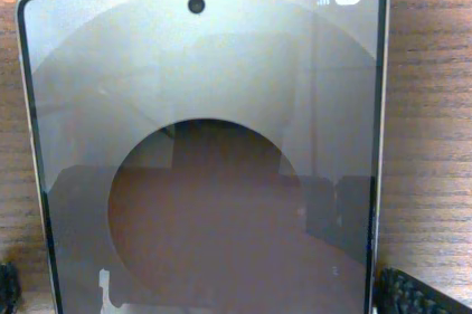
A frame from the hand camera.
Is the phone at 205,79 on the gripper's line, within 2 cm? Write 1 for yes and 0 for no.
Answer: 0
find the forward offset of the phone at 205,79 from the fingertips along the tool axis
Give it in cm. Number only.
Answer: 0.8
